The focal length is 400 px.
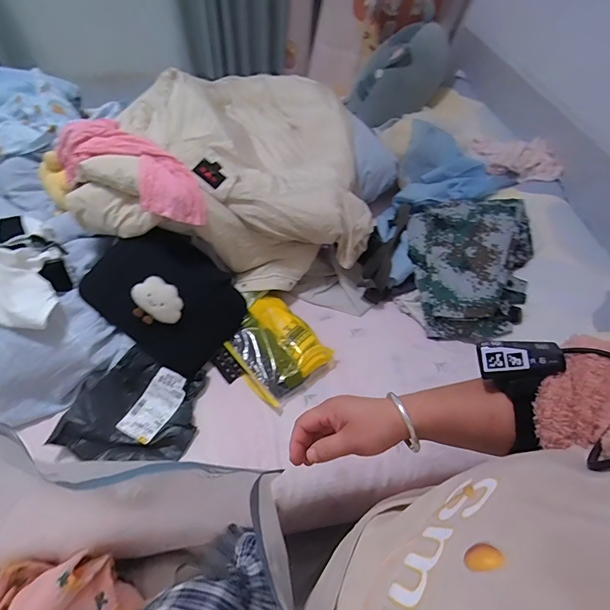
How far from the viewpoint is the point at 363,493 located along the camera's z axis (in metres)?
0.790

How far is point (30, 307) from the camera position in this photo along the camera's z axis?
0.738 m

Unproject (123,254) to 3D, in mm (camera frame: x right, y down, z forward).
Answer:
(-406, -114, 884)

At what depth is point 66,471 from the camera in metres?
0.472

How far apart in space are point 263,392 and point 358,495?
0.924 feet

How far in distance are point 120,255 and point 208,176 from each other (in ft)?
0.867

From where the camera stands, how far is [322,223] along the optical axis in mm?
921

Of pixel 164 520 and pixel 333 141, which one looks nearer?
pixel 164 520

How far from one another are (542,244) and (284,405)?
0.768 meters

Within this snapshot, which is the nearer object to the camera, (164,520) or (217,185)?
(164,520)

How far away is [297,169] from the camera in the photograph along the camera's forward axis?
0.932m

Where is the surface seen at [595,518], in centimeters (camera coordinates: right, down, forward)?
(14.5, 10.7, 19.7)

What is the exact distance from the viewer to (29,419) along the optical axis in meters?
0.794

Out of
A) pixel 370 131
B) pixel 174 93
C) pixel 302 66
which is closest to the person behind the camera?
pixel 174 93

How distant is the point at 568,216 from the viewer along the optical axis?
3.393 feet

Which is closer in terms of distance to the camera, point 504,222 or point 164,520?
point 164,520

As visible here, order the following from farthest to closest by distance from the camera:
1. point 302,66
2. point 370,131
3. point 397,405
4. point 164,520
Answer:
point 302,66, point 370,131, point 164,520, point 397,405

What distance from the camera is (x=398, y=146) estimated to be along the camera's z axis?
3.876 ft

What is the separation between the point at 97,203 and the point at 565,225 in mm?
1134

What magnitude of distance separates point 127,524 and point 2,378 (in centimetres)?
36.2

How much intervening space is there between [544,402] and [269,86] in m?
1.150

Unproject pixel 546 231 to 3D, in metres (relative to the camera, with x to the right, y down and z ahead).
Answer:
(0.622, -0.188, 1.019)

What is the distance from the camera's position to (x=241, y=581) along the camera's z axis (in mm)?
371
